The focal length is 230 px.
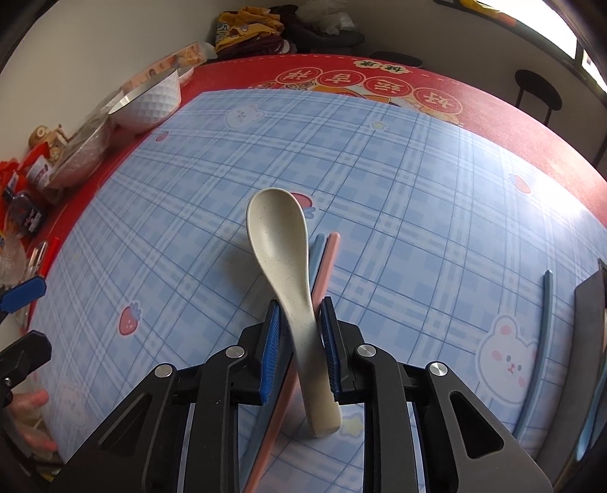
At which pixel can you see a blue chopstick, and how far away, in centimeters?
(317, 250), 14.6 centimeters

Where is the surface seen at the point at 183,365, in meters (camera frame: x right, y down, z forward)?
(-0.074, 0.072, 0.123)

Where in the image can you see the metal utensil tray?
(588,303)

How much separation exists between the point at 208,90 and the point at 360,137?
0.334 m

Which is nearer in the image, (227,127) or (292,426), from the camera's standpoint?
(292,426)

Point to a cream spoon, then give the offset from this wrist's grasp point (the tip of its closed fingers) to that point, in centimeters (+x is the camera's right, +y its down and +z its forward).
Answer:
(279, 250), offset (-1.2, -3.7, 0.4)

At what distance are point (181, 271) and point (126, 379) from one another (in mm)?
99

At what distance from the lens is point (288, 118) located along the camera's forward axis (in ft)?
0.748

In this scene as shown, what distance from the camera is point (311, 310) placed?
116 mm

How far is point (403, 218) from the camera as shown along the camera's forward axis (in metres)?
0.148

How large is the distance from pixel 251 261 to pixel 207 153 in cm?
14.8

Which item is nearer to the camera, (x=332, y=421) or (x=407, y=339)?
(x=332, y=421)

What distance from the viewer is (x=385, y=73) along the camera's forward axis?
27.4 centimetres

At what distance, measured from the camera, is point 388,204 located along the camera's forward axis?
15.4 cm

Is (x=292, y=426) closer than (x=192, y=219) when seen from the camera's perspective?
Yes

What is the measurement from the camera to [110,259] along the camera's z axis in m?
0.178

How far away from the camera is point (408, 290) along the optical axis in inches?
4.90

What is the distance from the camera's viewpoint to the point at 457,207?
5.69 inches

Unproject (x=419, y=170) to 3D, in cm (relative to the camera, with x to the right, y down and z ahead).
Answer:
(9.9, -6.7, 16.6)

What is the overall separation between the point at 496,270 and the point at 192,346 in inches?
8.17
